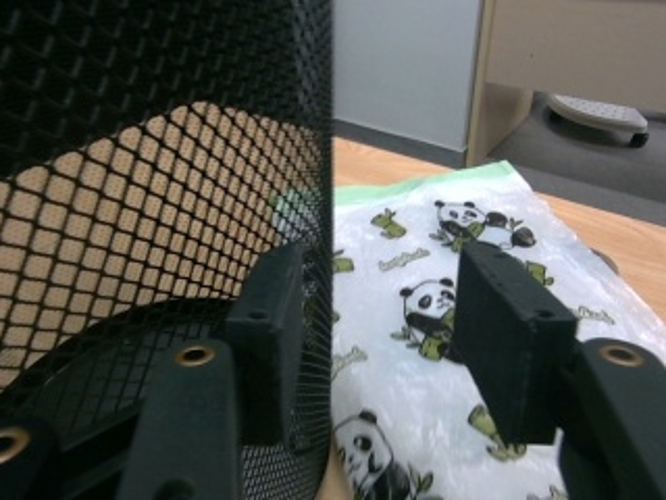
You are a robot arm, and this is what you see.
- Point 485,223 and the glossy panda bag located at 423,303: which is further from the camera?
- Point 485,223
- What distance is point 642,382 from the camera at?
- 6.1 cm
- camera to point 436,113 longer than camera to point 635,88? True or false?
- True
- Which one is closer up, point 271,376 or point 365,44?
- Point 271,376
- How far away from the viewer does point 600,105 sit?
- 164.4 cm
- In the actual world, the glossy panda bag located at 423,303 is how far from point 600,105?
- 173.3 cm
- Determine the distance from point 365,44 to point 271,376.
- 168.1 cm
